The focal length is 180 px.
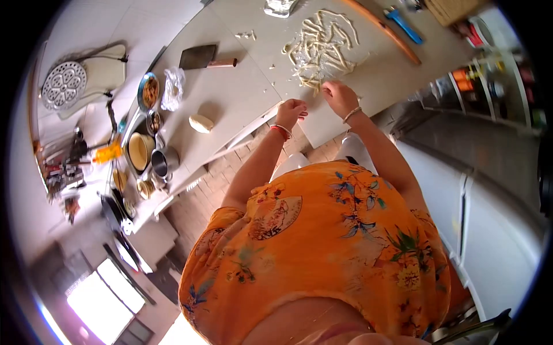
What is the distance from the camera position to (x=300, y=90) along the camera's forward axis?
0.508 m

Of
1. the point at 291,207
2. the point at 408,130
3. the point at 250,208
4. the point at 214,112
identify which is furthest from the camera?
the point at 408,130

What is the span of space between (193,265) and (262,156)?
29.6 cm

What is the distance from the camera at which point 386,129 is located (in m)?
1.106

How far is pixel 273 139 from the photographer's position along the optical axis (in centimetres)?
42.9

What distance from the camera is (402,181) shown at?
30.5 cm

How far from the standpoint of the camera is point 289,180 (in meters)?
0.267

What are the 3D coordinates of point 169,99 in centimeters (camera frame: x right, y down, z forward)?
(-46.0, -30.4, 57.6)

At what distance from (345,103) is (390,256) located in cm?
34.3

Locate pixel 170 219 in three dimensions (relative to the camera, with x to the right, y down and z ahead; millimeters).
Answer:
(-1744, 717, 2310)

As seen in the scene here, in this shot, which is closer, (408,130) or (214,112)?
(214,112)

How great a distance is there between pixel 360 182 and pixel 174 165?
80.2cm

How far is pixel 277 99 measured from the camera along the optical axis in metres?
0.539

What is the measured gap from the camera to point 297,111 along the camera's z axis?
0.452 m

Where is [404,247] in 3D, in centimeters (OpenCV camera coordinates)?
(15.8, 9.6, 17.3)

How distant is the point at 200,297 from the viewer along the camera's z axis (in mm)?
158

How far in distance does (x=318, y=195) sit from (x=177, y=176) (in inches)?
29.72

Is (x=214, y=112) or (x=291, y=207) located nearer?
(x=291, y=207)

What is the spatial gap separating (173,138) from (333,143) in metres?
1.037

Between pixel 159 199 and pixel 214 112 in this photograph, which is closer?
pixel 214 112

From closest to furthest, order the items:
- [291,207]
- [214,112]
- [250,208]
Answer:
[291,207], [250,208], [214,112]

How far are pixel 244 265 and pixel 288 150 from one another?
1.160 meters

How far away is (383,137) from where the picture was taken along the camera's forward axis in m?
0.349
